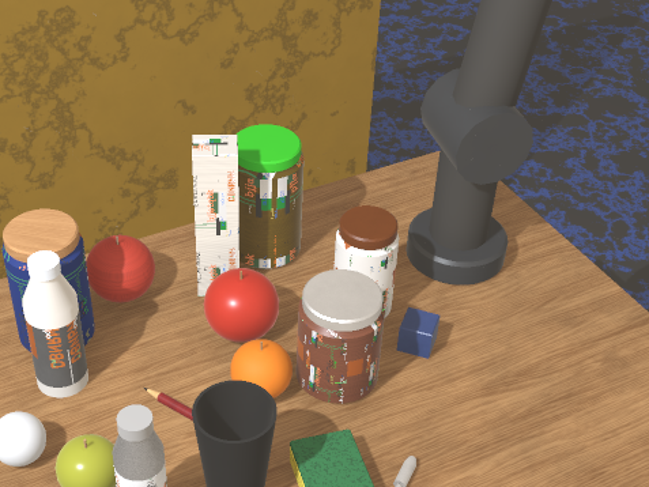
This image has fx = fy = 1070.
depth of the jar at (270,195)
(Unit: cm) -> 118.4 centimeters
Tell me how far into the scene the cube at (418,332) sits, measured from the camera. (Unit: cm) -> 113.4 centimeters
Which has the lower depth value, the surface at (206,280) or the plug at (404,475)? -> the plug at (404,475)
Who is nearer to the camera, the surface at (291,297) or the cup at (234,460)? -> the cup at (234,460)
